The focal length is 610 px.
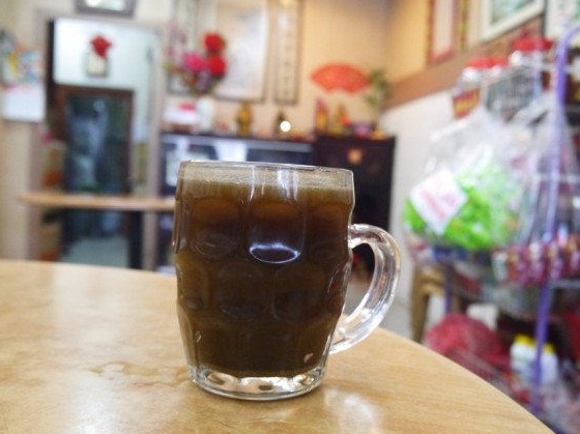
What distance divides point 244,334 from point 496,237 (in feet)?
5.43

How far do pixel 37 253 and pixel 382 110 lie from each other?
142 inches

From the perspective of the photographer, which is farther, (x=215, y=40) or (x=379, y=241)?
(x=215, y=40)

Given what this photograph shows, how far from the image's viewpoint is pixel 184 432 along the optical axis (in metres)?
0.39

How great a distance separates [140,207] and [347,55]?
340 centimetres

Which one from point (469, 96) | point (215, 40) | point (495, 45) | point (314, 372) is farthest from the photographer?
point (215, 40)

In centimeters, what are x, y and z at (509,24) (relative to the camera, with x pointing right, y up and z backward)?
(130, 114, -357)

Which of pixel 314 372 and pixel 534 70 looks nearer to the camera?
pixel 314 372

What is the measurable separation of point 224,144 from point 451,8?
7.33ft

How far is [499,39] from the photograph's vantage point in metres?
3.68

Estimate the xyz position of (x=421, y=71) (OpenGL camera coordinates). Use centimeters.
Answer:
(108, 120, -499)

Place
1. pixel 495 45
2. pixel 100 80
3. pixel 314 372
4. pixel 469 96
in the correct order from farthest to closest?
pixel 100 80 > pixel 495 45 > pixel 469 96 > pixel 314 372

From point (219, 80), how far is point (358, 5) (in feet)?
5.69

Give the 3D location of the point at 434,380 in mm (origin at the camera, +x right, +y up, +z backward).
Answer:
(127, -144, -527)

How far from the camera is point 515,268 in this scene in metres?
1.97

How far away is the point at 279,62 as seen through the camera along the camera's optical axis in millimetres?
5847

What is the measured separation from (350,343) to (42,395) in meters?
0.26

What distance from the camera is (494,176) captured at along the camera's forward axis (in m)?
2.00

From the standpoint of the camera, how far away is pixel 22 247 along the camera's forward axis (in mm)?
5795

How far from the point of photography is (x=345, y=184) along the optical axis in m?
0.53

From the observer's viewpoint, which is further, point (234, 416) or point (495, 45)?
point (495, 45)

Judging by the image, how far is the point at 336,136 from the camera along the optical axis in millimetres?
5544

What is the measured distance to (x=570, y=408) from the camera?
83.5 inches
